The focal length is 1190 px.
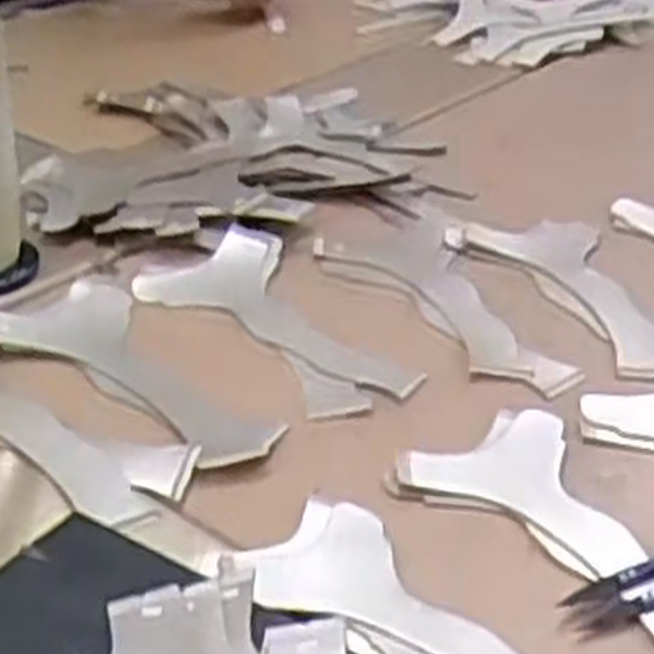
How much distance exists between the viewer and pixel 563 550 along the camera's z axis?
20.69 inches

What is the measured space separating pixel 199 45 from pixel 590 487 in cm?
77.0

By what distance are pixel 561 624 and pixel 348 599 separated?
0.088 meters

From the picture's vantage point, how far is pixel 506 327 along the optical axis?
680 mm

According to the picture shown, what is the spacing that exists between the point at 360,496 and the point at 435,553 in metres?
0.054

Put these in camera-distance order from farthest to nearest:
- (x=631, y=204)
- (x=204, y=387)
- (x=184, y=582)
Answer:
(x=631, y=204) > (x=204, y=387) > (x=184, y=582)

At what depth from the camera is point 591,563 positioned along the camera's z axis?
0.518 meters

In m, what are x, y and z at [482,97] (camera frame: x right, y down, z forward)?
(0.135, -0.200, 1.052)

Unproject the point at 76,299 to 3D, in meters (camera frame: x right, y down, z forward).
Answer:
(-0.146, -0.016, 0.691)

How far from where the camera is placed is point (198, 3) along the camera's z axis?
1283mm

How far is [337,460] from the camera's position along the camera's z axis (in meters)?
0.584

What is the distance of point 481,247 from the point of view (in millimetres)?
769

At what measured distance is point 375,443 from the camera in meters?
0.595

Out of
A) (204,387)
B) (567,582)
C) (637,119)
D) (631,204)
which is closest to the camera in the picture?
(567,582)

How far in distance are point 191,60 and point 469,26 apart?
28.2 cm

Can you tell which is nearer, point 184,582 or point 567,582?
point 184,582

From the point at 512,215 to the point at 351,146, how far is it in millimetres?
133

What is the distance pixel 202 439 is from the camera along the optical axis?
0.576 metres

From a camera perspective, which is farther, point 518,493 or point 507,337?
point 507,337

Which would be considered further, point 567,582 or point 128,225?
point 128,225

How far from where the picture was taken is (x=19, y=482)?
54.7cm

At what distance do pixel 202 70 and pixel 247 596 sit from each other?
0.857 m

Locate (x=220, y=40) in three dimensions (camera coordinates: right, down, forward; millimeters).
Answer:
(-106, -283, 1185)
